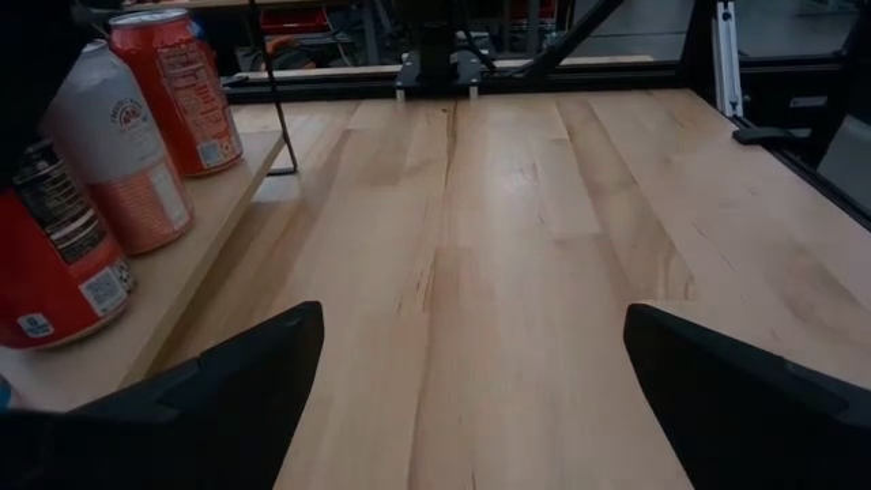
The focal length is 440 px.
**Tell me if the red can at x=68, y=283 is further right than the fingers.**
nope

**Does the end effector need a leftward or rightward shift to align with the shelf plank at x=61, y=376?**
left

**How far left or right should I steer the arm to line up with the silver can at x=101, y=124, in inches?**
7.8 inches left

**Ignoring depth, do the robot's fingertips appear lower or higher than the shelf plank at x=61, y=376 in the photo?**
higher

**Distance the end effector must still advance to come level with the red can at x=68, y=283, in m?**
0.093 meters

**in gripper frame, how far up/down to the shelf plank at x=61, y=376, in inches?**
2.9 inches down

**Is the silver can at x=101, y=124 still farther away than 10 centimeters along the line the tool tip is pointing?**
yep

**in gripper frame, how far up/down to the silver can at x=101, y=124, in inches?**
1.5 inches up

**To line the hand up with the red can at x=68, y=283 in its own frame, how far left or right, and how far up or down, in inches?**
7.4 inches left; 1.2 inches down

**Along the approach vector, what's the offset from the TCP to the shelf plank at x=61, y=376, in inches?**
3.1 inches

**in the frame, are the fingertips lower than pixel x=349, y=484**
nope

